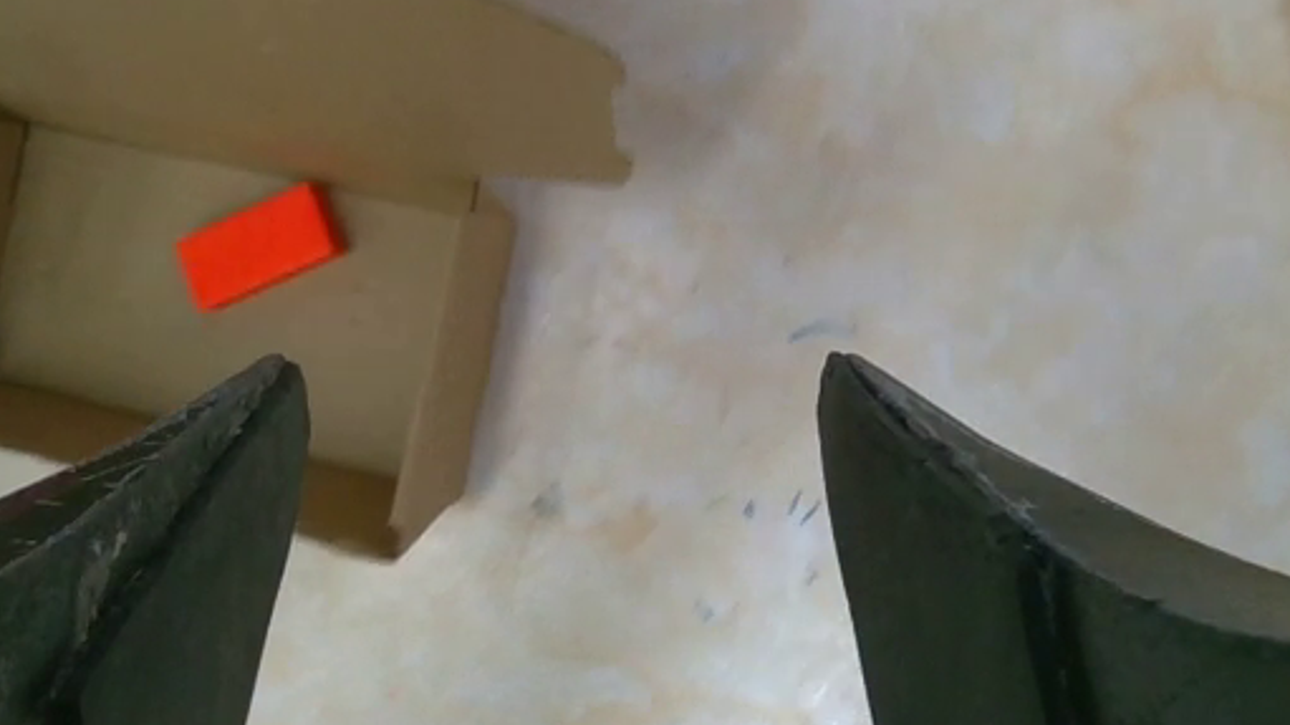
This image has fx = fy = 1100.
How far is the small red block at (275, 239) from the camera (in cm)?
36.4
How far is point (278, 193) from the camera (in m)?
0.361
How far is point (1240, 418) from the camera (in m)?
0.313
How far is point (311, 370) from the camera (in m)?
0.356
